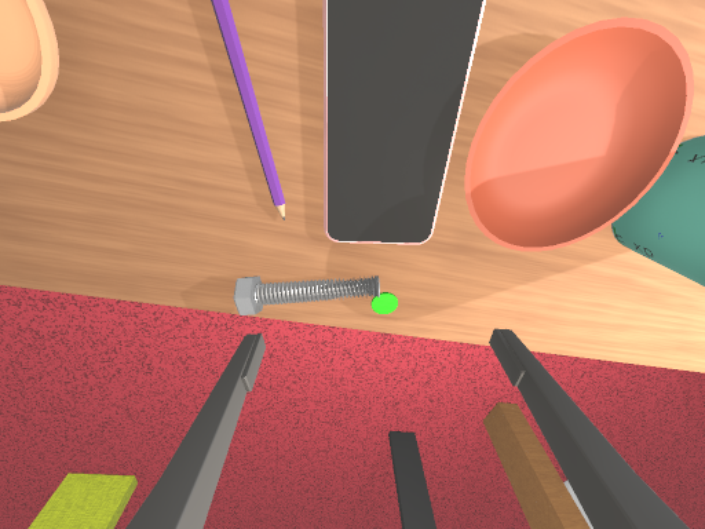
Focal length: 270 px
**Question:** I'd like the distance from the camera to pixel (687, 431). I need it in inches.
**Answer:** ~65.6 inches

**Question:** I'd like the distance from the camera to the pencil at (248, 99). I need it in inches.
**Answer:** ~5.2 inches

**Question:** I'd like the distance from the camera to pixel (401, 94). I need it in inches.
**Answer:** ~5.2 inches

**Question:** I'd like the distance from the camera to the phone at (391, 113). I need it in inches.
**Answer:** ~5.3 inches

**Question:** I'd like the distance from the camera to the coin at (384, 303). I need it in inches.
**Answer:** ~8.2 inches

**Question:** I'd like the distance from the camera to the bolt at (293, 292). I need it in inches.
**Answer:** ~7.0 inches

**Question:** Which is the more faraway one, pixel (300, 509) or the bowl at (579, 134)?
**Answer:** Pixel (300, 509)

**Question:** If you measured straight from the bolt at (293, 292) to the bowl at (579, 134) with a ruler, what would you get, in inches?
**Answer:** ~7.5 inches

